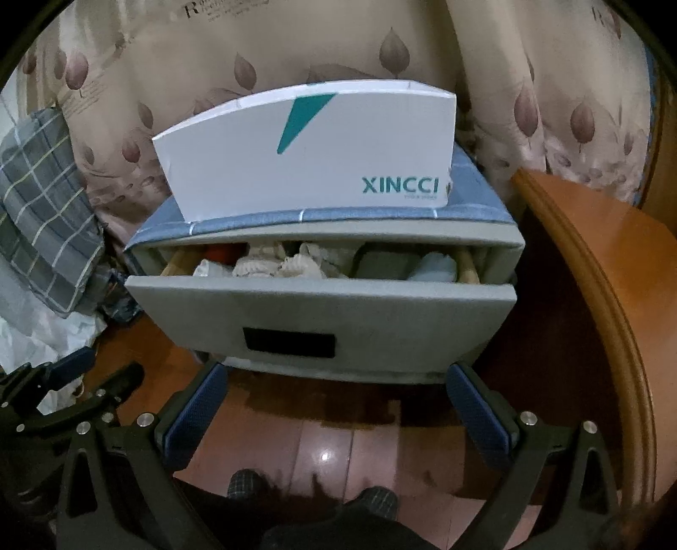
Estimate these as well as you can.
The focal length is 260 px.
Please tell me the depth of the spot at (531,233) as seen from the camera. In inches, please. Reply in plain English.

Measured from the camera, the spot at (531,233) is 11.4 in away.

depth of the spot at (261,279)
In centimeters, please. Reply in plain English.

Looking through the camera, the spot at (261,279) is about 22.5 cm away.

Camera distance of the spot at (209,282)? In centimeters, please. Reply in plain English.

Looking through the camera, the spot at (209,282) is about 23.0 cm away.

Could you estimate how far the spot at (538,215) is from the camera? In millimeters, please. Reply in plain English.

The estimated depth of the spot at (538,215) from the camera is 213 mm.

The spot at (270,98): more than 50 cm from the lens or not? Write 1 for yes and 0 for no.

0

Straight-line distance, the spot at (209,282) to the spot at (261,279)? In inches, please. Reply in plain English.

Between the spot at (209,282) and the spot at (261,279), the distance is 2.2 in.

